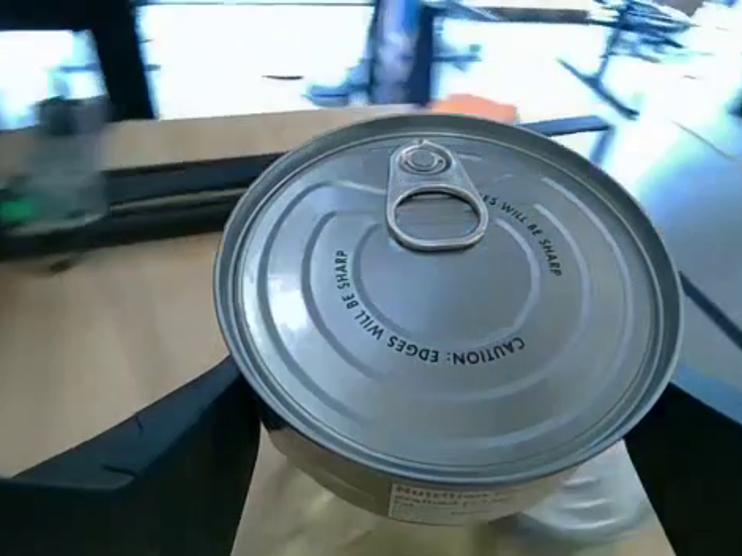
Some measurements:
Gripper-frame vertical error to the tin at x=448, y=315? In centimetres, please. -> It's 2.0 cm up.
